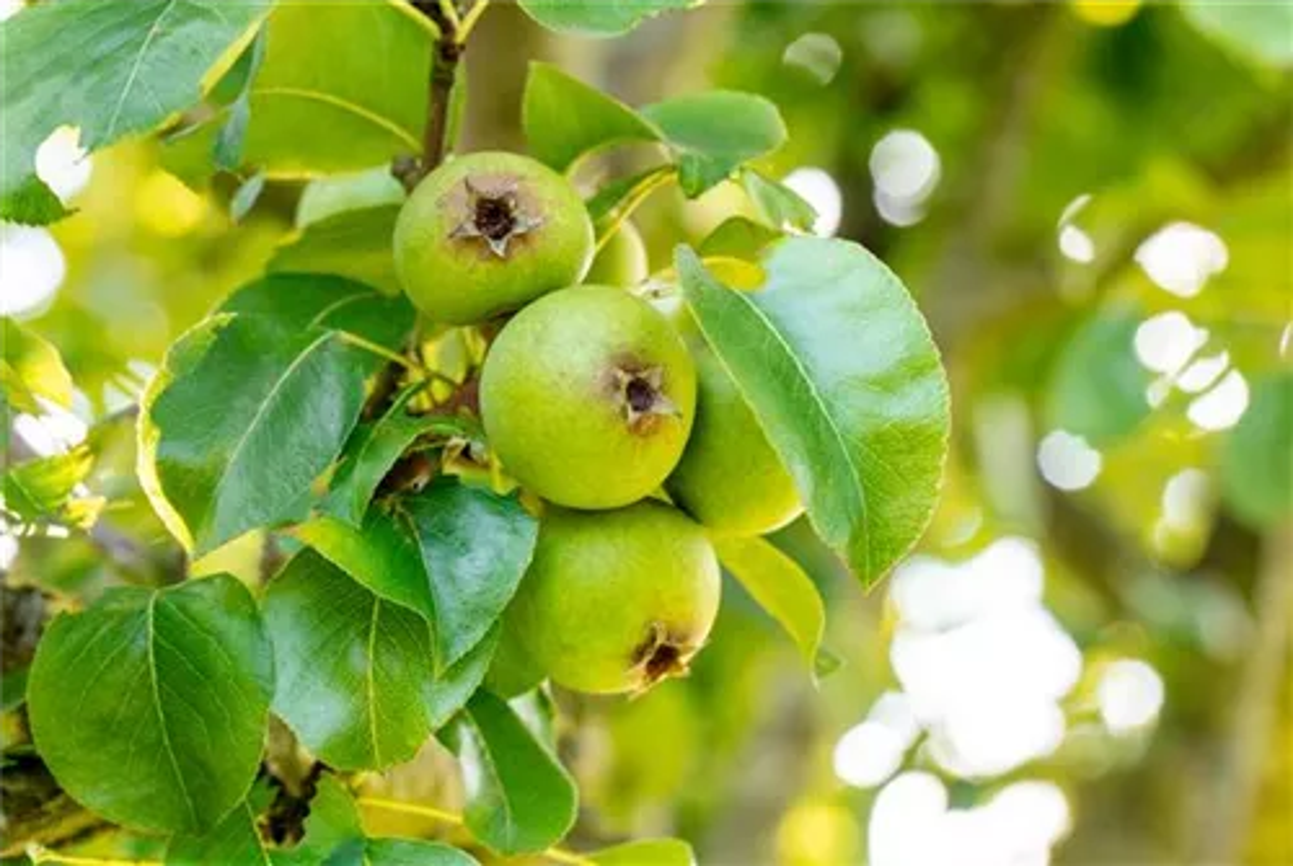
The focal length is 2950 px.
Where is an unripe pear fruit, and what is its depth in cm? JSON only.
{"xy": [730, 458], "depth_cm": 52.3}
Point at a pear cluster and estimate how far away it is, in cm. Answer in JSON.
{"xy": [593, 422], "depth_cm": 50.3}
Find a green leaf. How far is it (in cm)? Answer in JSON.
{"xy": [836, 389], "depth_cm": 50.2}
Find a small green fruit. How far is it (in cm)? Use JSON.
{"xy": [588, 396], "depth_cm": 50.5}
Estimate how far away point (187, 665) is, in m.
0.512
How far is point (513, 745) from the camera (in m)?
0.568
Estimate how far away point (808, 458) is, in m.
0.492
